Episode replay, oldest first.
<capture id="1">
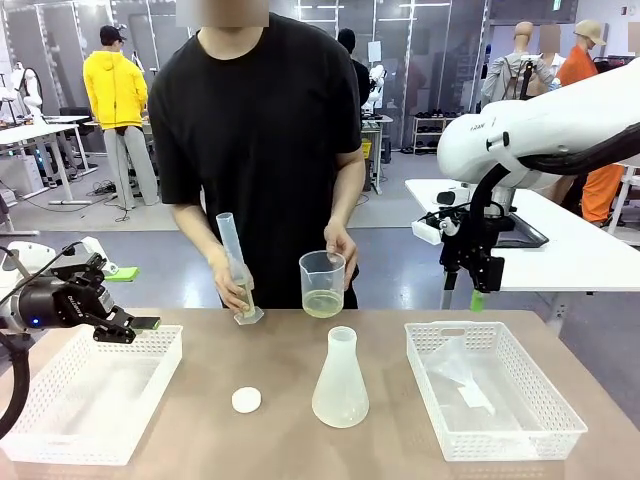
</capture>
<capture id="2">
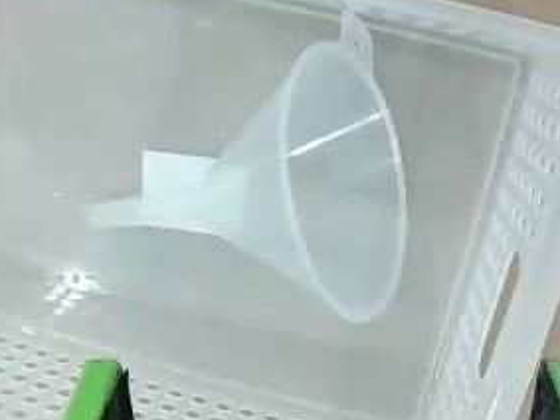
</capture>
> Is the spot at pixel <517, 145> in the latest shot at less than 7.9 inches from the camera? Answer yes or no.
no
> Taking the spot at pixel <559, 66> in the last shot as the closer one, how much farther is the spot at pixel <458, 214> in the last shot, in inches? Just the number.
2.4
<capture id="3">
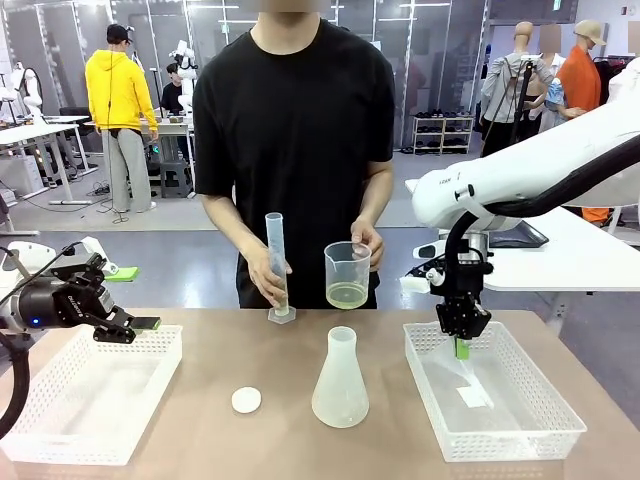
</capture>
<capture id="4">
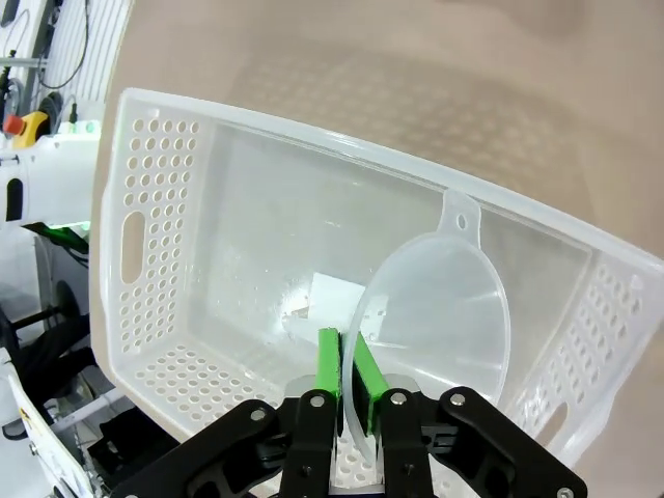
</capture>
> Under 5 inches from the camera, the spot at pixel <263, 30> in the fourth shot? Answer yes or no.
no
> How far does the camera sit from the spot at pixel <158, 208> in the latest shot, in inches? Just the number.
9.5
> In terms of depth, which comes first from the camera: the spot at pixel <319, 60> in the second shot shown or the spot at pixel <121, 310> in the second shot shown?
spot at pixel <319, 60> in the second shot shown
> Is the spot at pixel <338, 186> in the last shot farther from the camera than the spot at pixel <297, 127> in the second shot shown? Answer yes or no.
no
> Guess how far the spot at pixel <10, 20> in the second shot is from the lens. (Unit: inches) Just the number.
12.3
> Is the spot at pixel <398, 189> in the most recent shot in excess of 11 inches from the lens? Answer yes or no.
no
